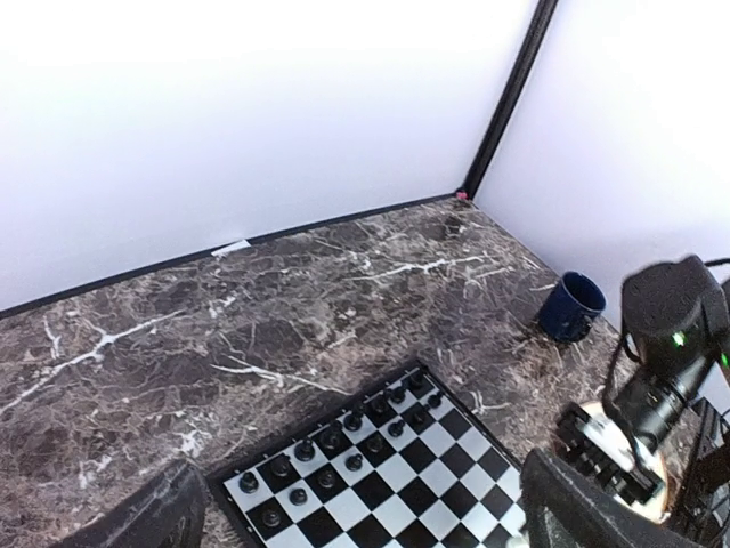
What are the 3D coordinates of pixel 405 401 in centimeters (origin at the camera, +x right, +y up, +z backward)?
(5.5, -13.8, -41.4)

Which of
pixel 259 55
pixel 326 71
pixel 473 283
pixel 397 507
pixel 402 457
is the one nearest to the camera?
pixel 397 507

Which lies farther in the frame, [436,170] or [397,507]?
[436,170]

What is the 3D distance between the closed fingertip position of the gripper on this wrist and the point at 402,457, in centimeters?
30.2

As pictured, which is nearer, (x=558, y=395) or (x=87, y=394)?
(x=87, y=394)

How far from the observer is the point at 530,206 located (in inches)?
31.99

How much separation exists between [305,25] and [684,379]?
0.530m

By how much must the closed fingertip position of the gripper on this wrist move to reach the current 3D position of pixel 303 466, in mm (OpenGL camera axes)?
(-50, -123, -241)

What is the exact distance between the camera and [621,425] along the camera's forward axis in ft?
0.730

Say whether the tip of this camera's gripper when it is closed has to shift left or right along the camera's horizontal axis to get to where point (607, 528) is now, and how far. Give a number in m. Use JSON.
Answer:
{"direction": "right", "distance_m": 0.045}

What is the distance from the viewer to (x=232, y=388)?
0.392 metres

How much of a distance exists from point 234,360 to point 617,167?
747 mm

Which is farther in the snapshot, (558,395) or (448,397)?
(558,395)

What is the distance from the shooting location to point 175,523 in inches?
2.97

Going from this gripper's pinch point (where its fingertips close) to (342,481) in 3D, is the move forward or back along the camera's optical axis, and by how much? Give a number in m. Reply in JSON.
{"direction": "forward", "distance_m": 0.238}

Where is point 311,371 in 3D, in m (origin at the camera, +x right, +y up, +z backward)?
(-0.049, -0.109, -0.435)

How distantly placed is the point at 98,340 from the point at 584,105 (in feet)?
2.965

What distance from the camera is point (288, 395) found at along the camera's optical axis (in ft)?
1.328

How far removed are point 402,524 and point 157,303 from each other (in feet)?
1.224

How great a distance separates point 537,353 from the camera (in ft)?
1.771

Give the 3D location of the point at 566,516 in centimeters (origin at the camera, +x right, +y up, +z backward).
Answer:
(4.8, -5.4, -6.8)

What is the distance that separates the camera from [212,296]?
0.476 meters

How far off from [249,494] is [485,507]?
0.232m

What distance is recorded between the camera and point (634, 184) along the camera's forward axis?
608 mm

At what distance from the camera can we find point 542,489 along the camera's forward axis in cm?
7.9

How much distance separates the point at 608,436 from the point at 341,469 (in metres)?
0.242

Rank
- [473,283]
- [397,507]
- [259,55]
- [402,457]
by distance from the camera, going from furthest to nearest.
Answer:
[473,283]
[259,55]
[402,457]
[397,507]
